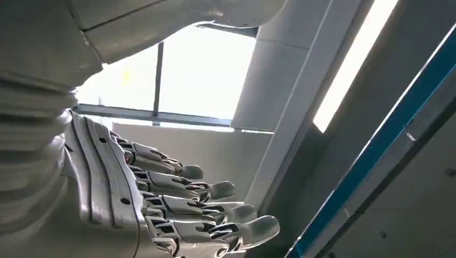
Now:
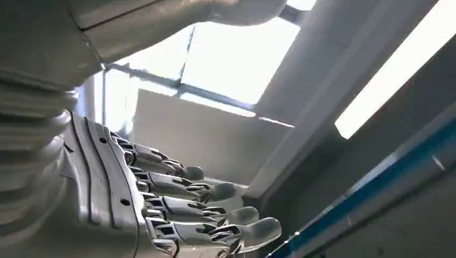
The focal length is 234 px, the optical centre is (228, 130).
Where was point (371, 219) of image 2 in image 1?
[366, 205]
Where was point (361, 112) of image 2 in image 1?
[332, 105]
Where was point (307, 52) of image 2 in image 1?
[271, 60]
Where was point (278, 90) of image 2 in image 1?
[252, 100]
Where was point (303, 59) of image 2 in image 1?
[269, 67]
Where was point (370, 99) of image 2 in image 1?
[337, 91]
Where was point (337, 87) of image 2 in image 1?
[307, 86]
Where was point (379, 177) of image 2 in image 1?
[363, 162]
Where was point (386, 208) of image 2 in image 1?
[377, 191]
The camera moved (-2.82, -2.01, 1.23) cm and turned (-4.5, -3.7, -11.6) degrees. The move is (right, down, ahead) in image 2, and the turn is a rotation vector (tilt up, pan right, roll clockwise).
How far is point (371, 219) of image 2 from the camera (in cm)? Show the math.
Match in image 1: (366, 205)
Lens distortion: small
Corrected for the turn = (366, 205) rotated by (4.5, 3.7, 11.6) degrees = (366, 216)
Disparity in x = 366 - 371 = -5 px, too small to triangulate
Depth ≈ 178.4 cm
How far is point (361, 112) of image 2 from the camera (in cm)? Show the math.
Match in image 1: (332, 105)
Lens distortion: small
Corrected for the turn = (332, 105) rotated by (4.5, 3.7, 11.6) degrees = (356, 109)
Disparity in x = 356 - 361 = -5 px, too small to triangulate
Depth ≈ 174.2 cm
